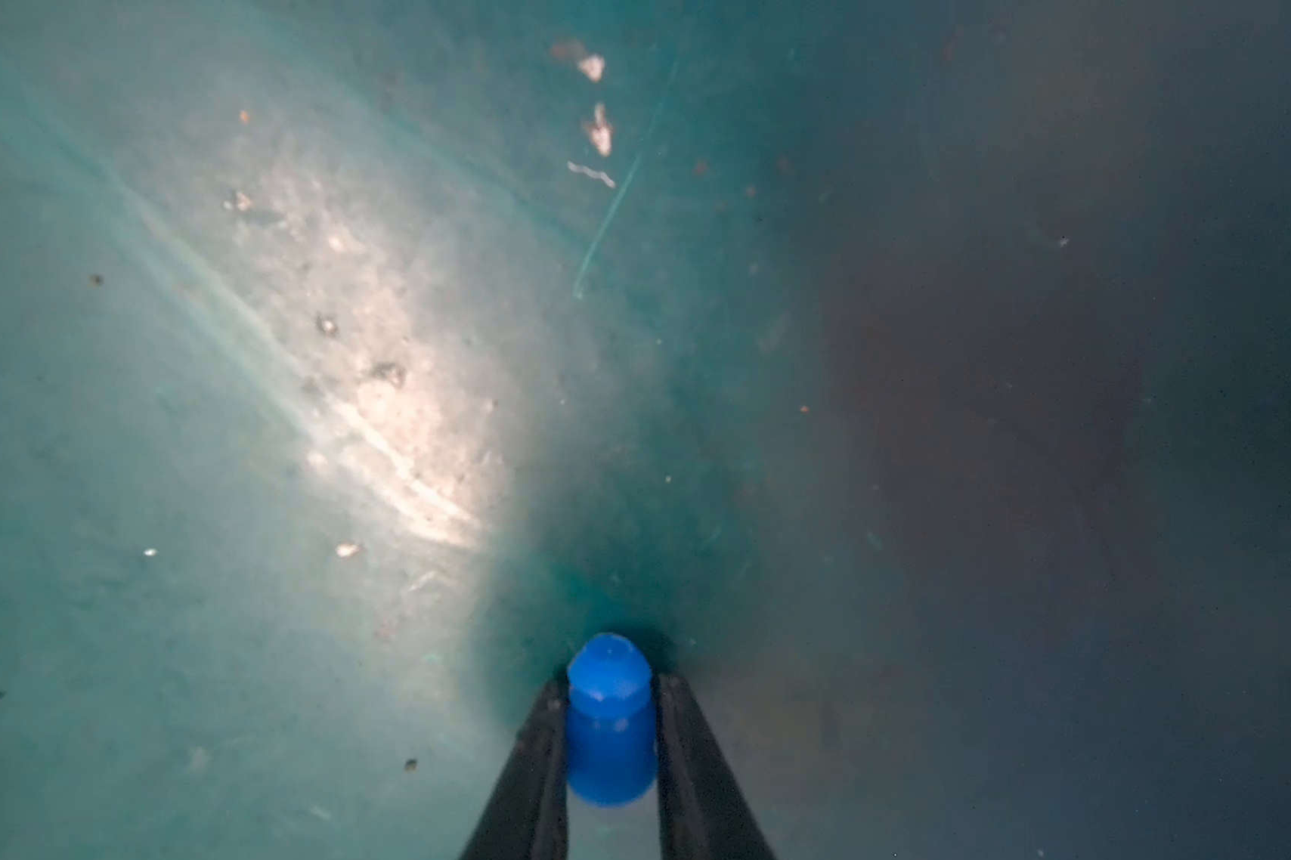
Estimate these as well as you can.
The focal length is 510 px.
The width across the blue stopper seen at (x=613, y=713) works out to 0.015 m.
